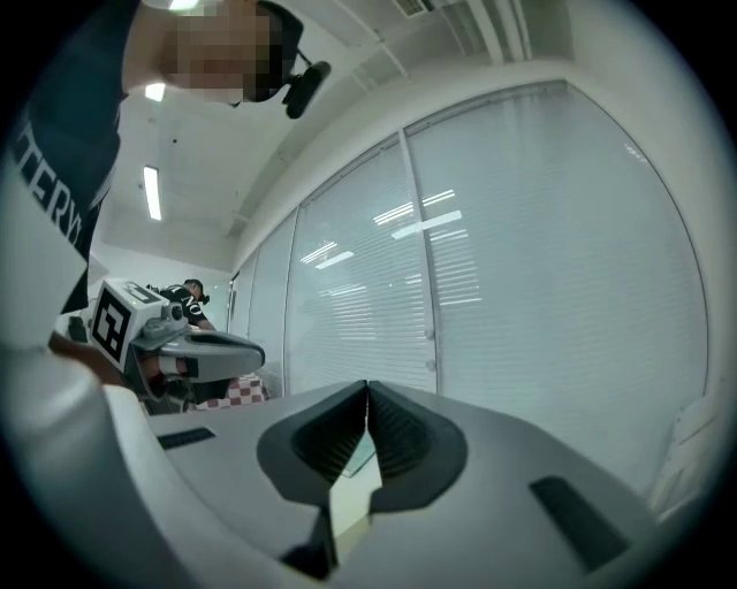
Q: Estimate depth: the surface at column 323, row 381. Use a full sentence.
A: From where the picture was taken, the surface at column 323, row 381 is about 866 millimeters away.
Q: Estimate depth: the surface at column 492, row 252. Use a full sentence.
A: From where the picture was taken, the surface at column 492, row 252 is about 500 millimeters away.
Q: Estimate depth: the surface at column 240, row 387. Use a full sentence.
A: From where the picture was taken, the surface at column 240, row 387 is about 1033 millimeters away.
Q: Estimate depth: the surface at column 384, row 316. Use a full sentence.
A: From where the picture was taken, the surface at column 384, row 316 is about 710 millimeters away.
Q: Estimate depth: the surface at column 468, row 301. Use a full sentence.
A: From where the picture was taken, the surface at column 468, row 301 is about 529 millimeters away.
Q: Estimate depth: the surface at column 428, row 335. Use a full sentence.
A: From where the picture was taken, the surface at column 428, row 335 is about 576 millimeters away.
